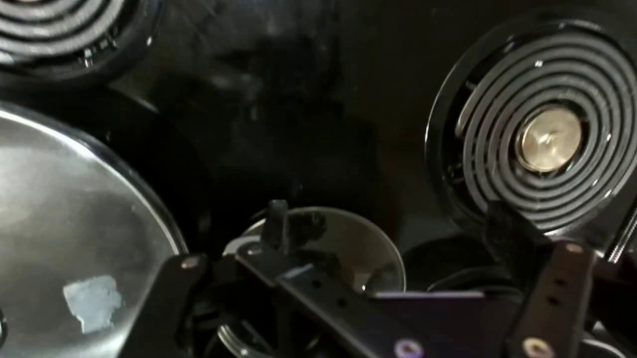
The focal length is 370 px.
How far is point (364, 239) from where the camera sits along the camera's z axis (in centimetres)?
35.5

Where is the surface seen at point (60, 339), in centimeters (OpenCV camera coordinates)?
(-22.3, 13.7, 31.4)

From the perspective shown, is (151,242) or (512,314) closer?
(512,314)

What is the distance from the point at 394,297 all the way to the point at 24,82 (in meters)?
0.320

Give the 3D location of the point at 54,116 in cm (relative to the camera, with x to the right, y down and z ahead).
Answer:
(-20.9, -5.0, 28.7)

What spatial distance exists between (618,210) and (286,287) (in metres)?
0.450

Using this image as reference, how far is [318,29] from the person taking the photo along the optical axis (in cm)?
29.5

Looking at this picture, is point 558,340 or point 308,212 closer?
point 558,340

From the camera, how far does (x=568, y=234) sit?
0.395 m

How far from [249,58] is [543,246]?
0.247 m

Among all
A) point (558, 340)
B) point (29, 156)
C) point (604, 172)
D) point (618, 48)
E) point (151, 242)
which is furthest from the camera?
point (604, 172)

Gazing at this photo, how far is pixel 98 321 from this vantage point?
1.034 ft

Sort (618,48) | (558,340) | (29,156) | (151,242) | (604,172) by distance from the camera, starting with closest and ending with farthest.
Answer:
1. (558,340)
2. (29,156)
3. (151,242)
4. (618,48)
5. (604,172)

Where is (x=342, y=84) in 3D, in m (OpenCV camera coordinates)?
(0.018, -0.082, 0.313)

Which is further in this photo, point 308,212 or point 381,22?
point 308,212

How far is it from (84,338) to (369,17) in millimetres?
364

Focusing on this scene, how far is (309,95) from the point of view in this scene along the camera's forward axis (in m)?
0.311

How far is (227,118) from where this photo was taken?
0.307 meters

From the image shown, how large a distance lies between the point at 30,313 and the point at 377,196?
31.6cm

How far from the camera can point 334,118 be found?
1.053 ft

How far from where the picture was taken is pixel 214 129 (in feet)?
1.012

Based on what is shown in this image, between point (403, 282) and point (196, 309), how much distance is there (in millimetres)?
316

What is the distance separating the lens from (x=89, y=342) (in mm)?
315
